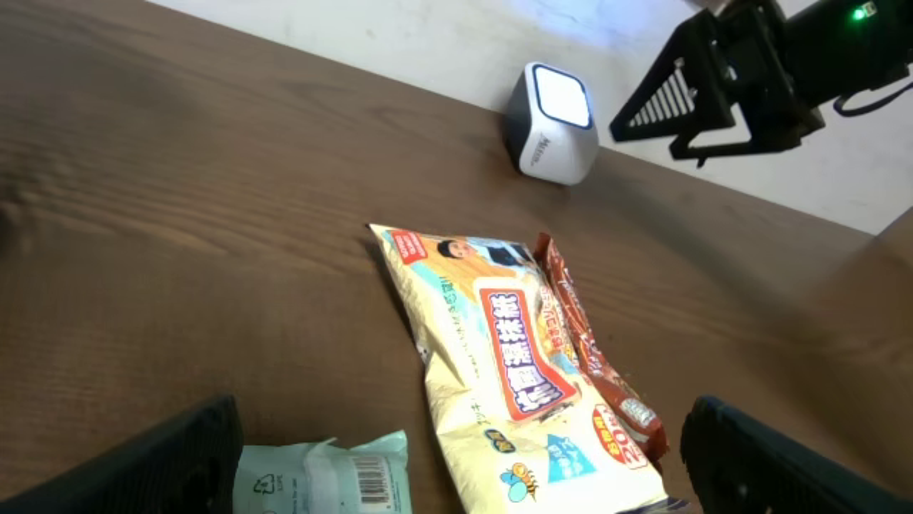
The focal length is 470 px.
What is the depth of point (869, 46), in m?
0.243
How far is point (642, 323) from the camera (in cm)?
40.0
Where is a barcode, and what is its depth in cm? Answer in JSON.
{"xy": [373, 470], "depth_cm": 20.6}
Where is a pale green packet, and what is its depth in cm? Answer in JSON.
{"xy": [311, 477], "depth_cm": 19.2}
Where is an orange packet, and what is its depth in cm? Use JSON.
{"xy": [638, 419], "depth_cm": 27.6}
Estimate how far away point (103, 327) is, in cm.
22.6
